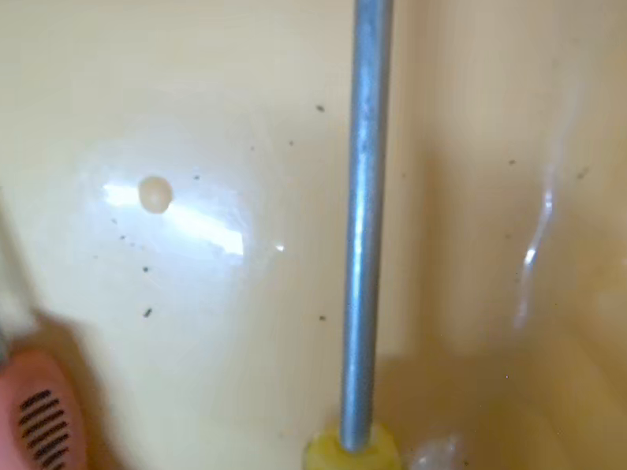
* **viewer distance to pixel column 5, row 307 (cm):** 11.0
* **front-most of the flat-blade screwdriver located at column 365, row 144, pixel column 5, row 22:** flat-blade screwdriver located at column 365, row 144
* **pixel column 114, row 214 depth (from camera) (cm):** 10.0
